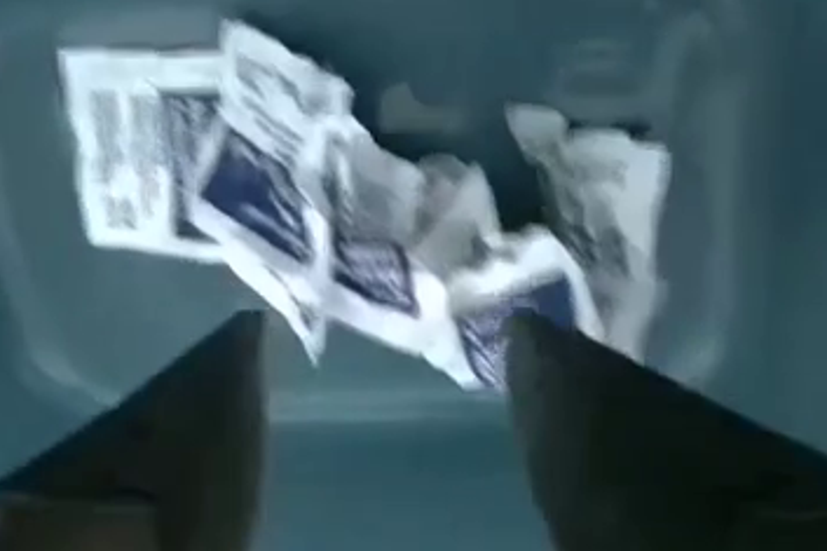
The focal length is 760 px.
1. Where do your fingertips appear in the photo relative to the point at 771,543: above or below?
In the photo, the fingertips are above the point at 771,543.
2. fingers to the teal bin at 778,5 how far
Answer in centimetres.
10.3 centimetres in a straight line.
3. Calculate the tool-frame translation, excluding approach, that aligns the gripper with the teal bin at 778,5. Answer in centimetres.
Go 7.9 centimetres to the right and 4.2 centimetres up.
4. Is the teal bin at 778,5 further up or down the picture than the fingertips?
The teal bin at 778,5 is further up in the picture.
